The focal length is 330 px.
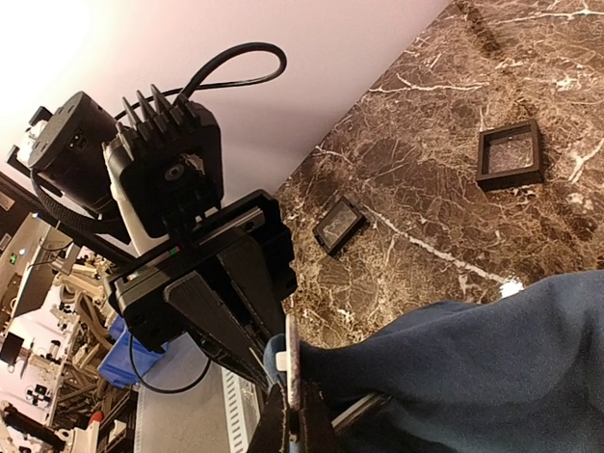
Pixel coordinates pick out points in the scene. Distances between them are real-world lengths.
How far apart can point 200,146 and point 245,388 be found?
1.281 feet

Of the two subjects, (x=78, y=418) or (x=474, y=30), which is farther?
(x=78, y=418)

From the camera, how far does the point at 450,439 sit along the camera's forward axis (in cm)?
13.1

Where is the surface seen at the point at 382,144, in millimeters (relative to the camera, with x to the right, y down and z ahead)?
(124, -126, 487)

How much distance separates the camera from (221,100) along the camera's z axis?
0.594 meters

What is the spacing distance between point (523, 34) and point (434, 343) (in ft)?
1.577

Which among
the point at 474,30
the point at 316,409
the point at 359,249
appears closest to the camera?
the point at 316,409

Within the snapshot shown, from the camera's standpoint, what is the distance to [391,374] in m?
0.129

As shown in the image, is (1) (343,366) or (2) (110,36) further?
(2) (110,36)

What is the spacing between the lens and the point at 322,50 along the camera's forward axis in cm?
58.4

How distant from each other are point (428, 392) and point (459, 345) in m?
0.026

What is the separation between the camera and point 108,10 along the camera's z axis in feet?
1.502

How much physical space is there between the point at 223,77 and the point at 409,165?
0.392m

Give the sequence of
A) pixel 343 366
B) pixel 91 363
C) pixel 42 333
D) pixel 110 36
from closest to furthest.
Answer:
pixel 343 366 < pixel 110 36 < pixel 91 363 < pixel 42 333

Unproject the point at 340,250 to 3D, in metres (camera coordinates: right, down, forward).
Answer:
(0.051, 0.031, 0.433)

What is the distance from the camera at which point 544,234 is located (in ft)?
0.756

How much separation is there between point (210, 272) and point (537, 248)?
0.256 meters

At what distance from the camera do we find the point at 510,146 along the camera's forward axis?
0.291 meters

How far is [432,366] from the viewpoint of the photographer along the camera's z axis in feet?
0.428

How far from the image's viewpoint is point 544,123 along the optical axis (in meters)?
0.274

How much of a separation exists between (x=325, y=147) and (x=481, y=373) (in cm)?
54.7

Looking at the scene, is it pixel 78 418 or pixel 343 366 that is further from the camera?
pixel 78 418

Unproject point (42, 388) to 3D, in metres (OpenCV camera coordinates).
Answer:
(-2.576, 1.618, 2.300)
